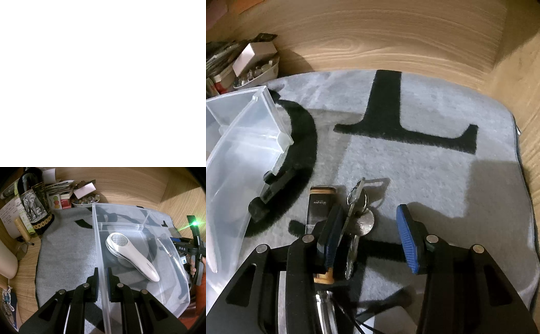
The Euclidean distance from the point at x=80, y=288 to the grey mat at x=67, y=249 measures 4.9 inches.
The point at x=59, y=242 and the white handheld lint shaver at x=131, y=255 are 6.7 inches apart.
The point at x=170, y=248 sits 4.9 inches from the camera.
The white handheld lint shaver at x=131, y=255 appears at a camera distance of 5.6 inches.
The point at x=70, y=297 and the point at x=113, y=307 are 3.8 inches apart.
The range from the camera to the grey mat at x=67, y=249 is 6.7 inches.
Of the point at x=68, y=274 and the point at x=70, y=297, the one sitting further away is the point at x=68, y=274.
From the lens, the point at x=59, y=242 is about 7.0 inches away.
